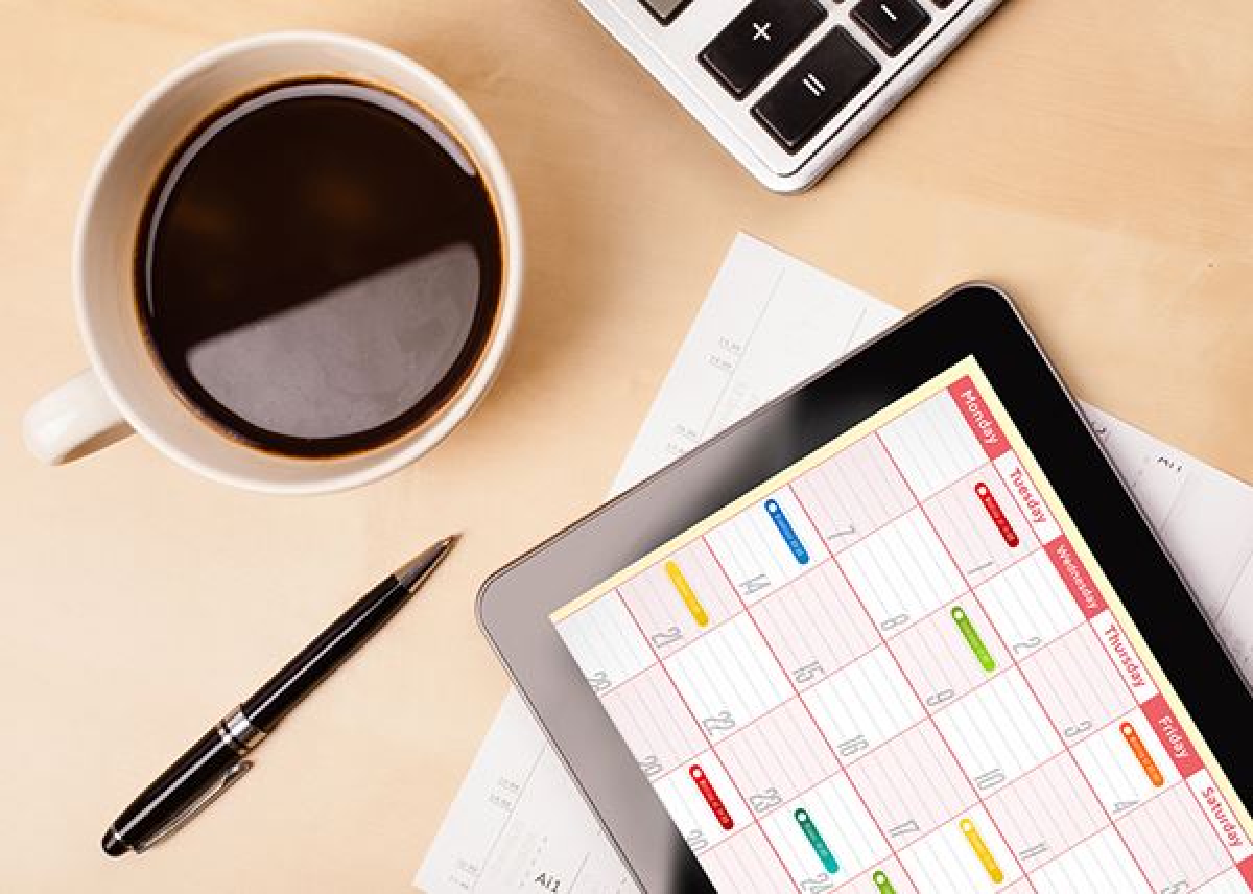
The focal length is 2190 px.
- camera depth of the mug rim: 524 mm.
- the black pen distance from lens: 591 mm.
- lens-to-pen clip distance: 597 mm.
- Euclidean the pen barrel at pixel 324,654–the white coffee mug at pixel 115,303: 114 mm.
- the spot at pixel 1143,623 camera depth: 566 mm.
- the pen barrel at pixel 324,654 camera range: 591 mm.
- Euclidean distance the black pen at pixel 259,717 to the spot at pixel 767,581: 142 mm.
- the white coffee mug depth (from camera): 540 mm.
